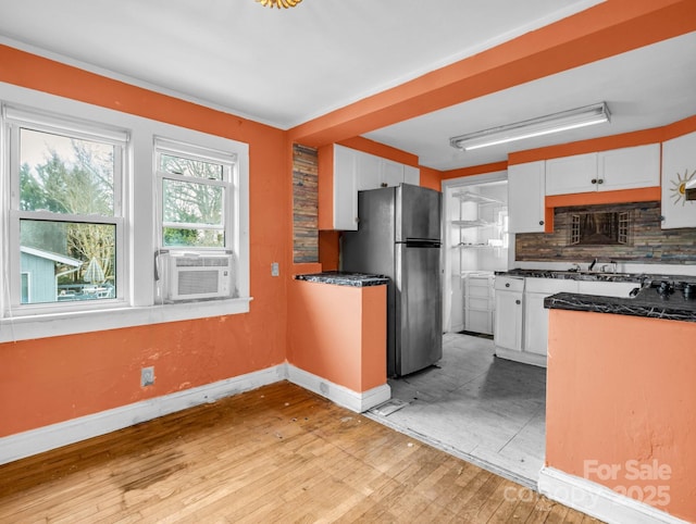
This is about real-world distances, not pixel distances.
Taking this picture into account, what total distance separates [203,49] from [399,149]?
2629 millimetres

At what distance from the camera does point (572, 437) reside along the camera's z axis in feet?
6.03

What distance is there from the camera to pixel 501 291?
425 cm

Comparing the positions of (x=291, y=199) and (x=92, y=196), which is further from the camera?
(x=291, y=199)

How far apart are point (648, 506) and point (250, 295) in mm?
2939

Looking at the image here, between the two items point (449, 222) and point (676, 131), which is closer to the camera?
point (676, 131)

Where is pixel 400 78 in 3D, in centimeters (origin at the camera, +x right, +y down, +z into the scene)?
(37, -129, 253)

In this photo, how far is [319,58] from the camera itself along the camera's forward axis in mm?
2305

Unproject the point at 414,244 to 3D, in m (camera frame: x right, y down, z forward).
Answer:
(0.66, -0.18, 3.55)

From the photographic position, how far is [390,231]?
11.5 feet

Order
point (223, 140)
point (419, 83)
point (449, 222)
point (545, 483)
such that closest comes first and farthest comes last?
point (545, 483) → point (419, 83) → point (223, 140) → point (449, 222)

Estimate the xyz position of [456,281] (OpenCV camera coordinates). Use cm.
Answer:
(171, 30, 569)

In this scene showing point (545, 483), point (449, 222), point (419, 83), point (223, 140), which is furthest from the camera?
point (449, 222)

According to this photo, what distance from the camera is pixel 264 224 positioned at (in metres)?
3.41

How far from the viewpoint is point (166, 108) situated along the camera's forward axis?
2.79 m

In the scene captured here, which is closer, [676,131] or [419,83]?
[419,83]

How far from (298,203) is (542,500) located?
2.88 meters

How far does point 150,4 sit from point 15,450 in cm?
269

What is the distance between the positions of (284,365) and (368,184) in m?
2.08

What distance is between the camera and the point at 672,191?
11.2ft

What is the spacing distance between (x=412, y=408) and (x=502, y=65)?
8.22 feet

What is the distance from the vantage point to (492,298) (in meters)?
5.46

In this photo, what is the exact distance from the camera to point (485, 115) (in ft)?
10.6
